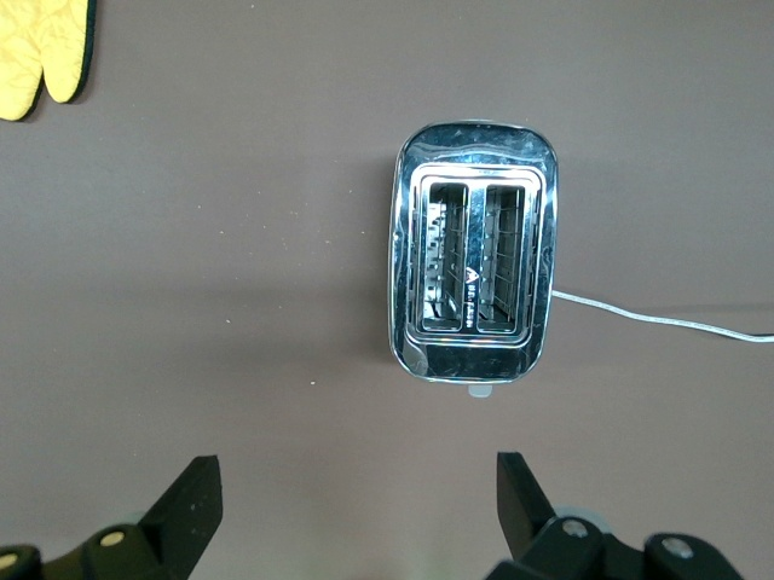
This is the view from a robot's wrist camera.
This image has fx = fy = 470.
Q: how far is the hand from the toaster at (474, 270) at the finger tips
A: 29.6 centimetres
